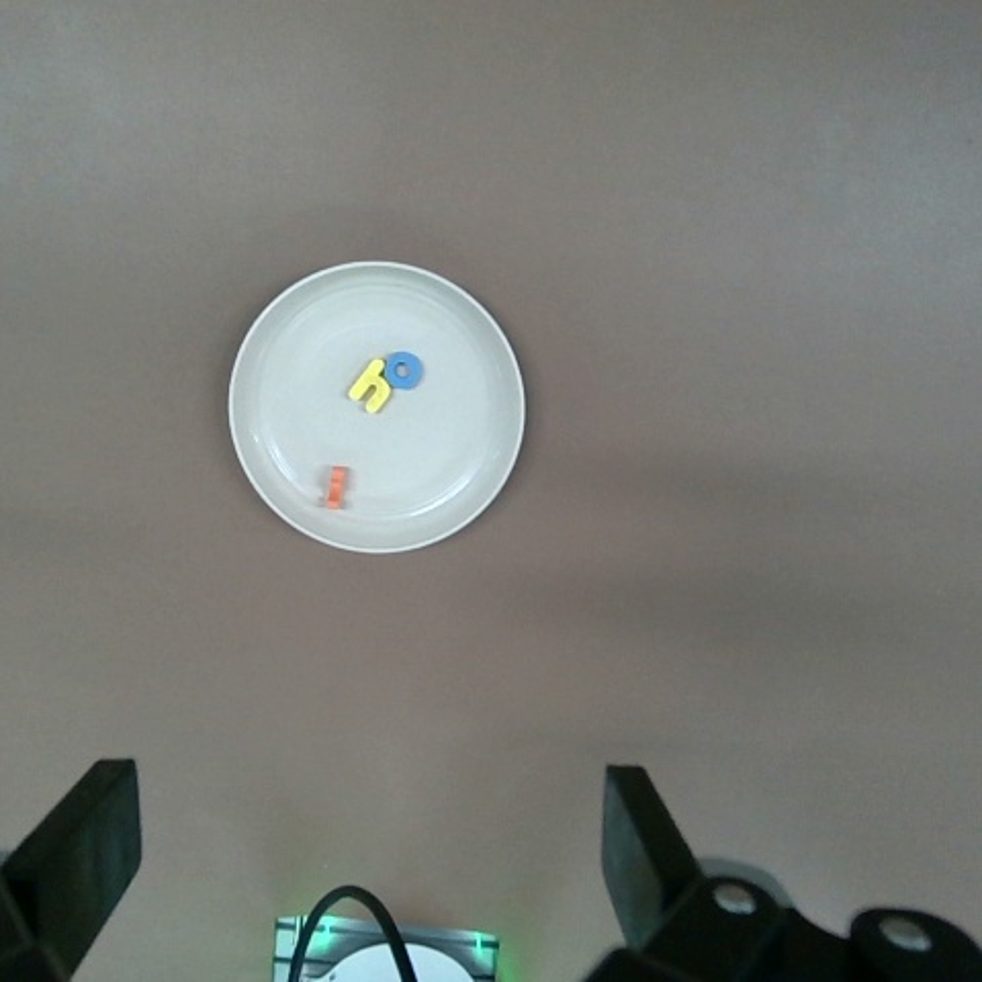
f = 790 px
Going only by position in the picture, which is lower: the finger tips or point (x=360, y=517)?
the finger tips
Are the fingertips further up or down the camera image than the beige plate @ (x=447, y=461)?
down
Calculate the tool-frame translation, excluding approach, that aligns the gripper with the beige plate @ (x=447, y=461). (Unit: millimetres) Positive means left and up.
(-26, 36)
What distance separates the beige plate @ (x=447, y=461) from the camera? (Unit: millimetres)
562
